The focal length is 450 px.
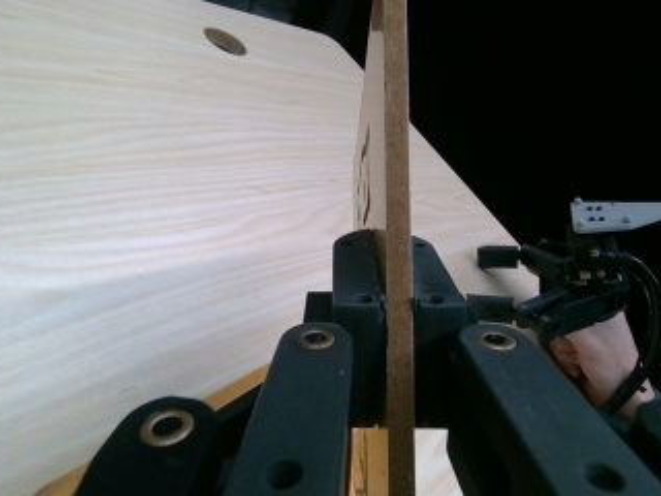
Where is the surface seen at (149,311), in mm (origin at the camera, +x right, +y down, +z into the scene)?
(-98, 34, 245)

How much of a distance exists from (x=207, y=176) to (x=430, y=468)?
25.2cm

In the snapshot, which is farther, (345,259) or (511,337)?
(345,259)

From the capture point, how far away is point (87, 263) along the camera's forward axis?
243 mm

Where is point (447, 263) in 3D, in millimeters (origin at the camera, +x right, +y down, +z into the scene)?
(115, 15, 440)

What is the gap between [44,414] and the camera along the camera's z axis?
18.9cm

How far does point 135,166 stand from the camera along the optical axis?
0.31m

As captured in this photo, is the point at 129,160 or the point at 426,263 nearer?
the point at 426,263

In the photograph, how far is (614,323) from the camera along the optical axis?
385 mm

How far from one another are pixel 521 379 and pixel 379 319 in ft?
0.08

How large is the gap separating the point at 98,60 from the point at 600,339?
0.48m

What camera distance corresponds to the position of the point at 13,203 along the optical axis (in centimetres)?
24.3

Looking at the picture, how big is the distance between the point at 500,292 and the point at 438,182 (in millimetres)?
166

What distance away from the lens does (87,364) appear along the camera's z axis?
0.21 m

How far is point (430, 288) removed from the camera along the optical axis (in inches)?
3.38

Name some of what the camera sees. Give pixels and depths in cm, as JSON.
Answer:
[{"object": "board", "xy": [397, 153], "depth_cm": 8.4}]

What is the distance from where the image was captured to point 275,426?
0.182 feet

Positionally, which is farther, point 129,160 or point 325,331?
point 129,160
